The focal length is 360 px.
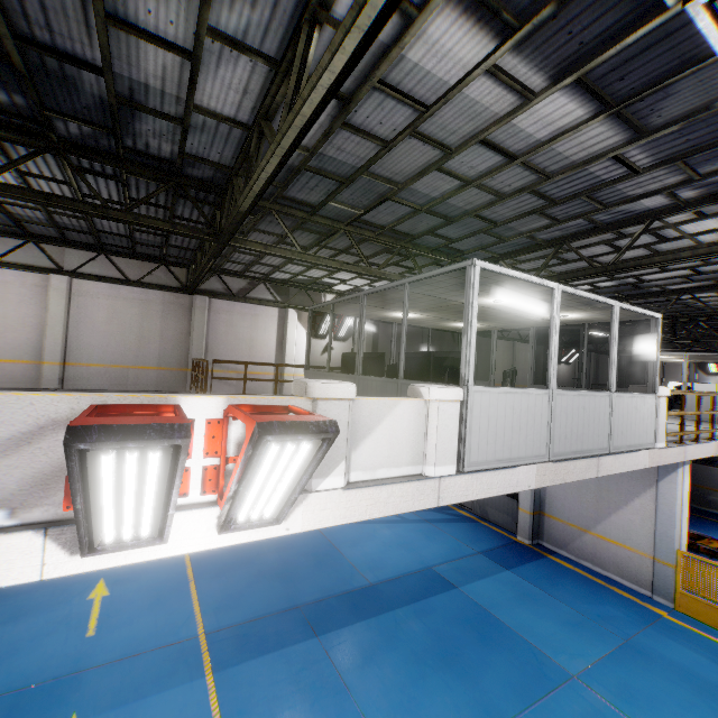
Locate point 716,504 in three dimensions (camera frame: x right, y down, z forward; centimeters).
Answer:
(1625, 661, 1633)

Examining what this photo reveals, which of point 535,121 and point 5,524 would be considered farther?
point 535,121

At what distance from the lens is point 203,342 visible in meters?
14.3

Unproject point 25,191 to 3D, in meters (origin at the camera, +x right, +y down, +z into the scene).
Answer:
(-5.59, -2.81, 6.01)

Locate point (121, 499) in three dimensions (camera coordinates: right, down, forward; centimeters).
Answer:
(-165, 98, 249)

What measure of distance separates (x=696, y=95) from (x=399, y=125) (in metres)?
3.67

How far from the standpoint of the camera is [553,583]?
9.84 meters

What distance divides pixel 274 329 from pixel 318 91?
13232 mm

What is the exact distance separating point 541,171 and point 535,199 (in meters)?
1.16

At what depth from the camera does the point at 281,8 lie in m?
3.68

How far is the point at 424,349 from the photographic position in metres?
20.1

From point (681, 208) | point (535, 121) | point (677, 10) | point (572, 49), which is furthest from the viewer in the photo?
point (681, 208)

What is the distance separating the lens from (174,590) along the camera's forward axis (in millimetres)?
8523

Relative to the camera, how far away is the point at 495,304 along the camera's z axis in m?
7.78

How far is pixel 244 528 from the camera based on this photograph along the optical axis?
3.37 metres

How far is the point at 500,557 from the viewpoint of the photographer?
1112 cm

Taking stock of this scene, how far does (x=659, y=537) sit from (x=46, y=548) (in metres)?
12.6

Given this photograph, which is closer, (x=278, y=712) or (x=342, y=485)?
(x=342, y=485)

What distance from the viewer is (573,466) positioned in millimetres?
6352

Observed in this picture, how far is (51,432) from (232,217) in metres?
4.89

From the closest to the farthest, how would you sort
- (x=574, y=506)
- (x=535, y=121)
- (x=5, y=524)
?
(x=5, y=524) < (x=535, y=121) < (x=574, y=506)

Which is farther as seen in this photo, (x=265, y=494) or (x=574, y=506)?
(x=574, y=506)

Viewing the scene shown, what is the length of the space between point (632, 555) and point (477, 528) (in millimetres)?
4567
